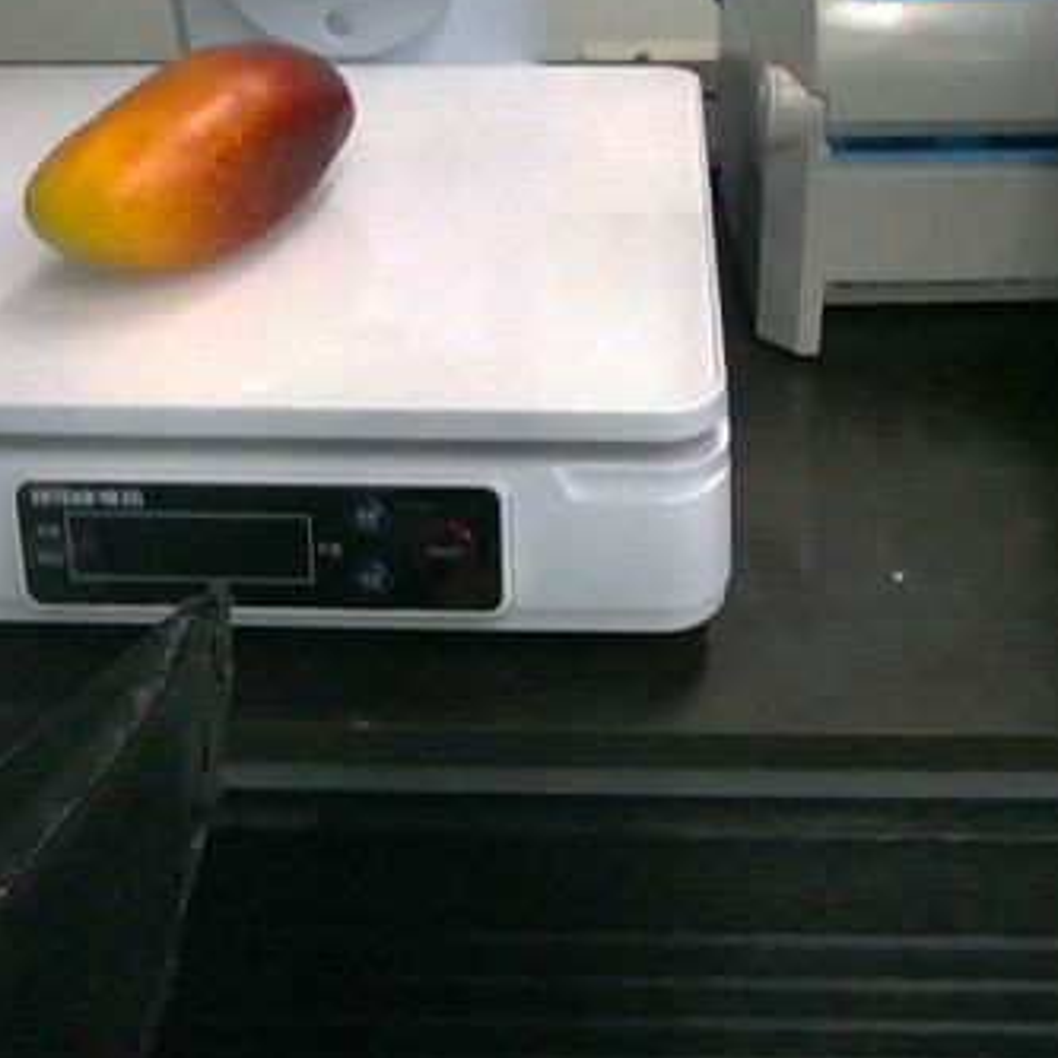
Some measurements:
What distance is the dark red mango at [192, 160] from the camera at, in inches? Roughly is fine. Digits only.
15
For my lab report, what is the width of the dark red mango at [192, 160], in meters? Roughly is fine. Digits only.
0.06
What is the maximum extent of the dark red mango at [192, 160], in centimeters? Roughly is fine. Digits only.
11
